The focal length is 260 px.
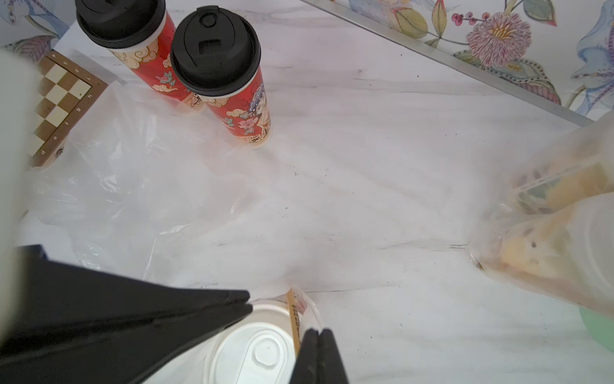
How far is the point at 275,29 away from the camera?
0.477 meters

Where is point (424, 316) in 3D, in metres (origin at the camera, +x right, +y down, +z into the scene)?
(0.163, 0.162, 0.356)

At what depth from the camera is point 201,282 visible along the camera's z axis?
38.1 centimetres

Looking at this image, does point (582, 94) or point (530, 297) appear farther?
point (582, 94)

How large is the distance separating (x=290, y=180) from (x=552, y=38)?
1.448ft

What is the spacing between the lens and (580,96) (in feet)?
1.388

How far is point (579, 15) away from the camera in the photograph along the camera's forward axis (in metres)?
0.347

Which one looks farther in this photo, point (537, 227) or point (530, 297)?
point (530, 297)

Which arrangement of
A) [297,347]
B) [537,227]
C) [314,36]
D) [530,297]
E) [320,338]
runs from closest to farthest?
[320,338] → [297,347] → [537,227] → [530,297] → [314,36]

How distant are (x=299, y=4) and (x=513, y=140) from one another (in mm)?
427

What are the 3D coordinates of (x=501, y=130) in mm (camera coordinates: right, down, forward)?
(315, -93, 415)

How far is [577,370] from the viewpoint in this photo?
331 mm

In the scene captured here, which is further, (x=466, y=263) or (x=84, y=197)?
(x=84, y=197)

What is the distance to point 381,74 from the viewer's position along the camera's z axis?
448 mm

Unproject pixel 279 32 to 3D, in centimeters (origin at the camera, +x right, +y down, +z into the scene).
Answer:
(-4.7, -26.5, 47.5)

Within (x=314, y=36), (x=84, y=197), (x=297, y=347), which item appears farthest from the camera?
(x=314, y=36)

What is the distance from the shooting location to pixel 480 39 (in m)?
0.434

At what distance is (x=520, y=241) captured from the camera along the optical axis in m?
0.290

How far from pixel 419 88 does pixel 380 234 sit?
0.791ft

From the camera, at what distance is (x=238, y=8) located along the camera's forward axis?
1.609 ft

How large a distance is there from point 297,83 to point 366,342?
1.272 ft

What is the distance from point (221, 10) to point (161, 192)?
26.0 centimetres

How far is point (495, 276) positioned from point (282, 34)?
49.3cm
